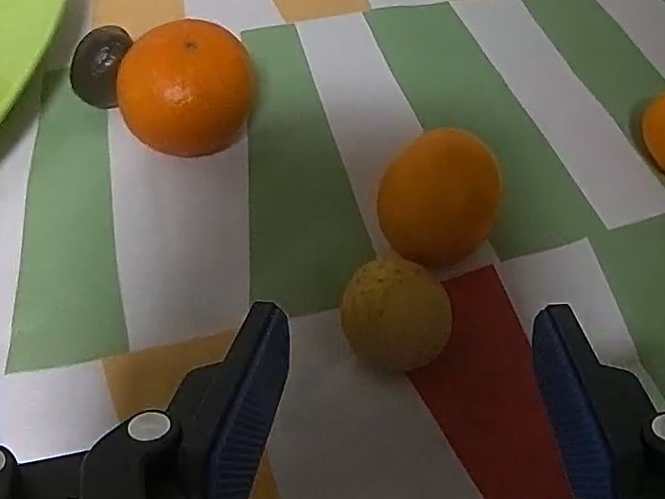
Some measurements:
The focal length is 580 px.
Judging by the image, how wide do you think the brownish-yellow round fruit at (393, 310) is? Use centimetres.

2.5 centimetres

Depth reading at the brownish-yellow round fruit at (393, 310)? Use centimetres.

I'd say 12.5 centimetres.

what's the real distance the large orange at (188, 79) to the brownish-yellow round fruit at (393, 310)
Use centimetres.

roughly 8.2 centimetres

